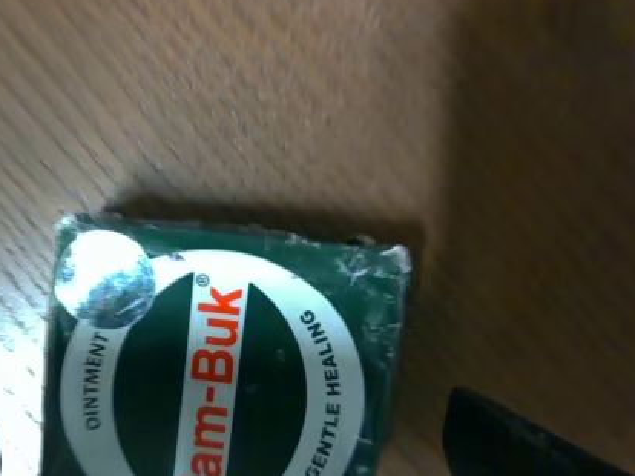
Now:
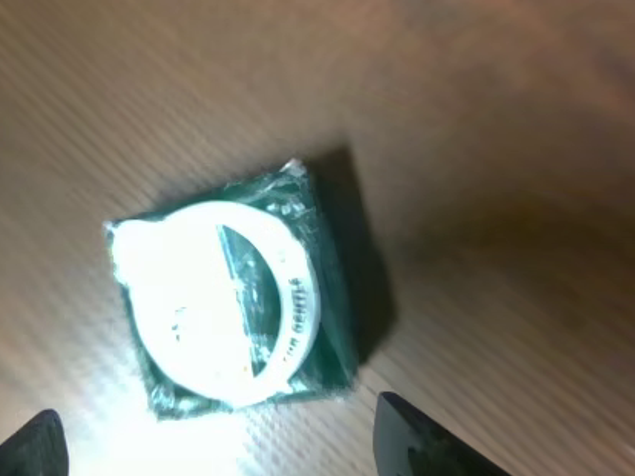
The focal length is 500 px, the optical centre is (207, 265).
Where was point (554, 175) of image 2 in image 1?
out of view
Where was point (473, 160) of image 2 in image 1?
[603, 250]
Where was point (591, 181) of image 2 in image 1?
out of view
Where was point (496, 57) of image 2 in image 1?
out of view
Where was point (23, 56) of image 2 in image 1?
out of view
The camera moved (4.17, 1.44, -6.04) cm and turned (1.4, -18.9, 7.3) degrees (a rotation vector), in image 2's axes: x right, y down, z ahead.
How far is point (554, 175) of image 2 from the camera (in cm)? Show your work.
Match in image 1: out of view, so can't triangulate
Estimated depth ~ 12.7 cm
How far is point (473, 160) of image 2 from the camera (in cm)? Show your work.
Match in image 1: (603, 250)
Lens distortion: small
Without the rotation = (603, 250) rotated by (-1.4, 18.9, -7.3) degrees = (975, 172)
Disparity in x = 975 - 473 = 502 px
Pixels from centre = 975 - 207 = 768 px
Depth = (focal length * move right - pixels from centre * move ahead) / disparity = (500 * 4.17 - 768 * (-6.04)) / 502 = (2085 - (-4638.72)) / 502 = 6723.72 / 502 = 13.4 cm
